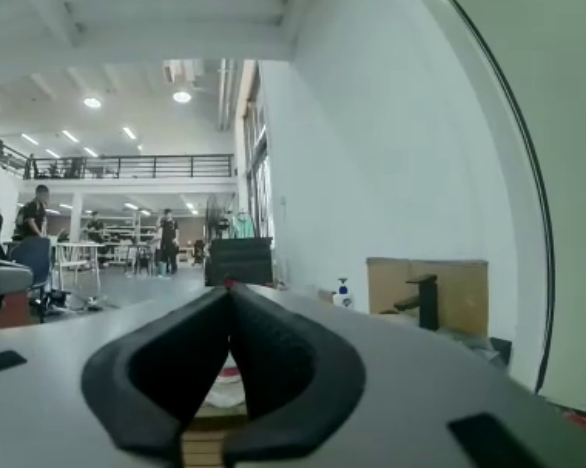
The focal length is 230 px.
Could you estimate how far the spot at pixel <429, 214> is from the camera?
0.83 meters
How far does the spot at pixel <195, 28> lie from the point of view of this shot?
1.31 meters
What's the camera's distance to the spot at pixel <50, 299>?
1.80 meters
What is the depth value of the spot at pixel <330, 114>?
1.35 meters
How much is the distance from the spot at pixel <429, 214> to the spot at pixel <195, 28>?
2.08 meters
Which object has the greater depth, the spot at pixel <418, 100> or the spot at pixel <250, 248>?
The spot at pixel <250, 248>
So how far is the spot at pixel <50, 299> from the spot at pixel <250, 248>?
2.39 meters
